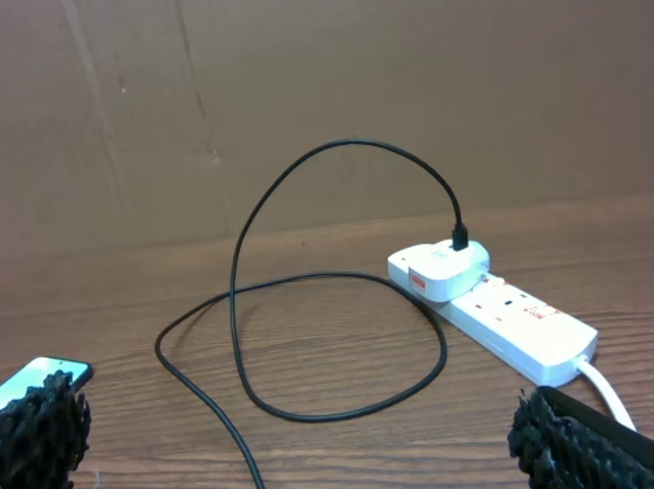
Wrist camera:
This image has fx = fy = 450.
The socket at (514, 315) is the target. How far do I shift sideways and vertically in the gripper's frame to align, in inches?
6.3 in to the right; 5.0 in down
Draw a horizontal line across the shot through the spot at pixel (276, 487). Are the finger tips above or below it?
above
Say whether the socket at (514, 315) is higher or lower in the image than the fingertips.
higher
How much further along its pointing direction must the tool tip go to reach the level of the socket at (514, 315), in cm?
22.8 cm
